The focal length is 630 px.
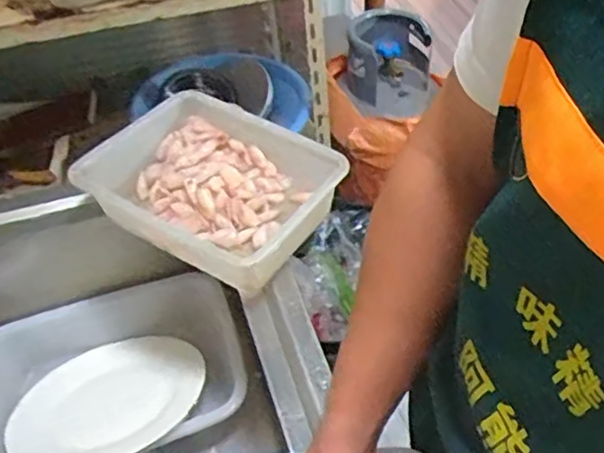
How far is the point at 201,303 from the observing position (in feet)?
3.341

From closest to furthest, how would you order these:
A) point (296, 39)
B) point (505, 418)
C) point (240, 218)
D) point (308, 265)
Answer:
point (505, 418) < point (240, 218) < point (308, 265) < point (296, 39)

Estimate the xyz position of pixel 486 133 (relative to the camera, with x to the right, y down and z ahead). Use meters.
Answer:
(0.126, -0.063, 0.409)

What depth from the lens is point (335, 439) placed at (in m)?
0.488

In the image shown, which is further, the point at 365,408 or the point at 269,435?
the point at 269,435

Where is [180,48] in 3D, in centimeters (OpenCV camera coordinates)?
(-23.1, -36.1, 132.5)

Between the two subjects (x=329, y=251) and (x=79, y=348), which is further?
(x=329, y=251)

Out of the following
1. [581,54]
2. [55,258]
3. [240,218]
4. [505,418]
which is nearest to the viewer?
[581,54]

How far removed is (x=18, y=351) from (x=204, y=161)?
0.373m

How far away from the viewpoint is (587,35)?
0.234 meters

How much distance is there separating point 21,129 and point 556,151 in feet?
3.656

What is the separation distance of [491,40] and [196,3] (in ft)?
2.394

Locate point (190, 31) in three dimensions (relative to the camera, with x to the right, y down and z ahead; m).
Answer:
(-0.206, -0.384, 1.282)

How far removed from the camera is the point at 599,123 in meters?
0.234

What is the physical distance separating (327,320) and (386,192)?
874 mm

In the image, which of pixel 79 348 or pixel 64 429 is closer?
pixel 64 429

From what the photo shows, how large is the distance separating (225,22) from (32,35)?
1.520ft

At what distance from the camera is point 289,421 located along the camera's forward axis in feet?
2.275

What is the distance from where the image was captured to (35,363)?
0.981 m

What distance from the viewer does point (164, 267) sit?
1001mm

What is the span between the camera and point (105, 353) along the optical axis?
1.011 m

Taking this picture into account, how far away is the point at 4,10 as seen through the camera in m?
0.932

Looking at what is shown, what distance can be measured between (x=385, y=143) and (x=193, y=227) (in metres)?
0.654
